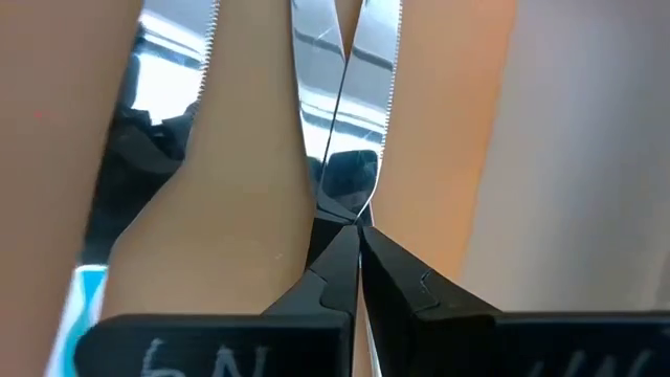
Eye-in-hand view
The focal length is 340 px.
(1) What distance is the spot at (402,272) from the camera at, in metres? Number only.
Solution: 0.074
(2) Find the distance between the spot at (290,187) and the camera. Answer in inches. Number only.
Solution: 4.5
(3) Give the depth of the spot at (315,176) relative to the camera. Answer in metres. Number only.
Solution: 0.117
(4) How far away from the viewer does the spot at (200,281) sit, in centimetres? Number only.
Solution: 10.9
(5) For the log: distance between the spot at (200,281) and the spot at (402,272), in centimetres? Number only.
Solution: 6.8
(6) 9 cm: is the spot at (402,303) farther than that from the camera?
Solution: no
